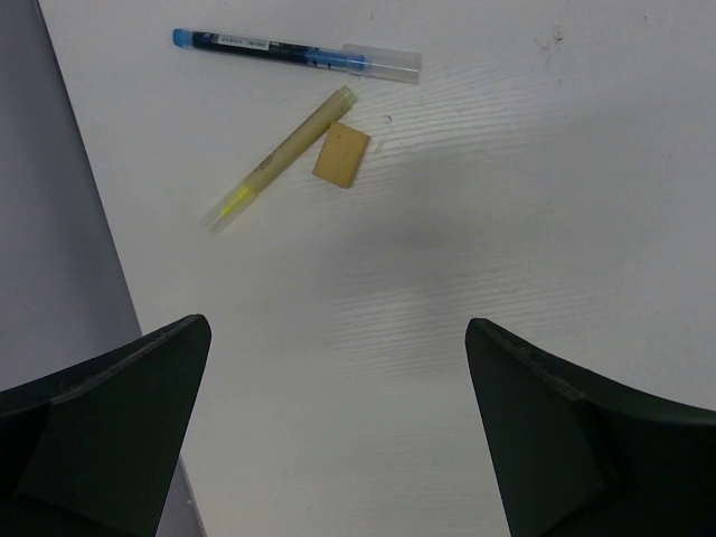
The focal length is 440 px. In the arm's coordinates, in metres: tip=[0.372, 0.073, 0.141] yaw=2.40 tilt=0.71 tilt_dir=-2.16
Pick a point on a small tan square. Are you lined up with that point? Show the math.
Small tan square: at (344, 148)
Where the gripper would land if lowered straight down: (370, 266)
Offset right in the picture ≈ -0.015 m
Offset up in the picture ≈ 0.069 m
Picture right, in the arm's axes = (cos(yaw), sin(yaw)) = (cos(2.40), sin(2.40)) = (-0.737, 0.675)
Picture up, in the arm's axes = (-sin(yaw), cos(yaw)) = (-0.675, -0.737)
Move = offset right × picture right + offset up × picture up = -0.015 × (-0.737, 0.675) + 0.069 × (-0.675, -0.737) = (-0.036, -0.061) m
Goal = tip + move = (0.372, 0.073) + (-0.036, -0.061) = (0.336, 0.012) m
Distance to move = √((-0.036)² + (-0.061)²) = 0.071 m
Lined up (within 0.02 m)? 0.071 ≥ 0.02, so no
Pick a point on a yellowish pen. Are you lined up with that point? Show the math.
Yellowish pen: at (341, 101)
Where the gripper would land if lowered straight down: (370, 266)
Offset right in the picture ≈ -0.016 m
Offset up in the picture ≈ 0.095 m
Picture right, in the arm's axes = (cos(yaw), sin(yaw)) = (cos(2.40), sin(2.40)) = (-0.737, 0.675)
Picture up, in the arm's axes = (-sin(yaw), cos(yaw)) = (-0.675, -0.737)
Move = offset right × picture right + offset up × picture up = -0.016 × (-0.737, 0.675) + 0.095 × (-0.675, -0.737) = (-0.052, -0.081) m
Goal = tip + move = (0.372, 0.073) + (-0.052, -0.081) = (0.320, -0.008) m
Distance to move = √((-0.052)² + (-0.081)²) = 0.096 m
Lined up (within 0.02 m)? 0.096 ≥ 0.02, so no
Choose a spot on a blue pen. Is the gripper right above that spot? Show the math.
Blue pen: at (371, 62)
Where the gripper would land if lowered straight down: (370, 266)
Offset right in the picture ≈ 0.000 m
Offset up in the picture ≈ 0.115 m
Picture right, in the arm's axes = (cos(yaw), sin(yaw)) = (cos(2.40), sin(2.40)) = (-0.737, 0.675)
Picture up, in the arm's axes = (-sin(yaw), cos(yaw)) = (-0.675, -0.737)
Move = offset right × picture right + offset up × picture up = 0.000 × (-0.737, 0.675) + 0.115 × (-0.675, -0.737) = (-0.078, -0.085) m
Goal = tip + move = (0.372, 0.073) + (-0.078, -0.085) = (0.294, -0.012) m
Distance to move = √((-0.078)² + (-0.085)²) = 0.115 m
Lined up (within 0.02 m)? 0.115 ≥ 0.02, so no
